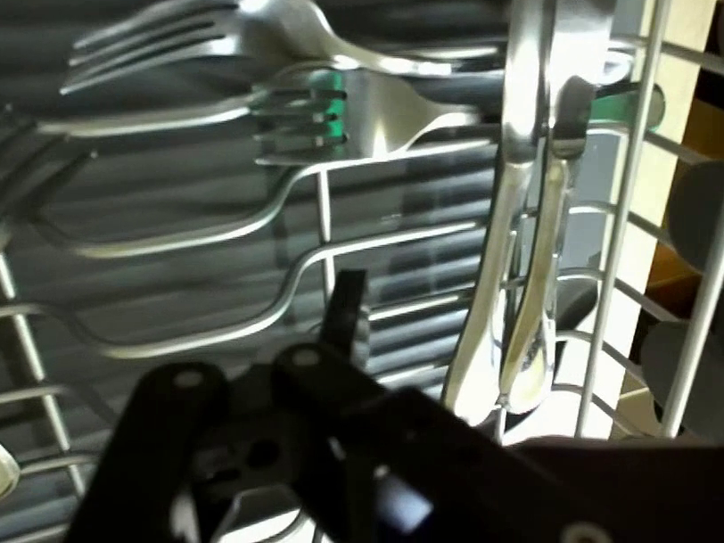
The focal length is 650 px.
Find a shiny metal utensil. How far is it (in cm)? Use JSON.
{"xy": [371, 125], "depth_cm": 19.5}
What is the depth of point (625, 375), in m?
0.393
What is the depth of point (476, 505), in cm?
7.4
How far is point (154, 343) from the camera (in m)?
0.221
